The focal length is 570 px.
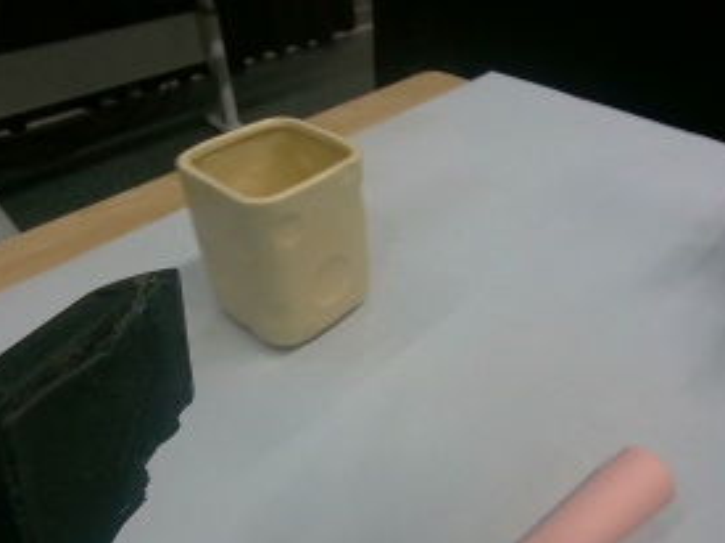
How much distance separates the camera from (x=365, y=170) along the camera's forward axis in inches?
20.60

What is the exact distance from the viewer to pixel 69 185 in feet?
5.699

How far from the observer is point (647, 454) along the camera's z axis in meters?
0.253

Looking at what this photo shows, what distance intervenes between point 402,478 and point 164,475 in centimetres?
11.9

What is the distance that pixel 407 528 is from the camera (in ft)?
0.872

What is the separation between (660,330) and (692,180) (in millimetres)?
206

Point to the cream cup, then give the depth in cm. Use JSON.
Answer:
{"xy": [278, 228], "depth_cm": 29.6}

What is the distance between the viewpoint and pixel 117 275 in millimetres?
425

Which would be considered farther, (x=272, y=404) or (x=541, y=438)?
(x=272, y=404)

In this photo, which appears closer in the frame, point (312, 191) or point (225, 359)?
point (312, 191)

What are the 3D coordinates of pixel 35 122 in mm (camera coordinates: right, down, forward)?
(-1092, -502, 2029)

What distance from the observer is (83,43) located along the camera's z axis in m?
1.589

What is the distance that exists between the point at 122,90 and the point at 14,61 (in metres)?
0.592

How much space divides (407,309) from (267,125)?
0.146 metres

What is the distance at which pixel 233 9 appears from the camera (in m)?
2.162

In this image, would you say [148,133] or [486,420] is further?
[148,133]

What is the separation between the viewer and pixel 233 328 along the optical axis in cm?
37.7

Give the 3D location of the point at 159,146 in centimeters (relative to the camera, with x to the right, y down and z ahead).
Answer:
(-64.6, -40.3, 190.9)
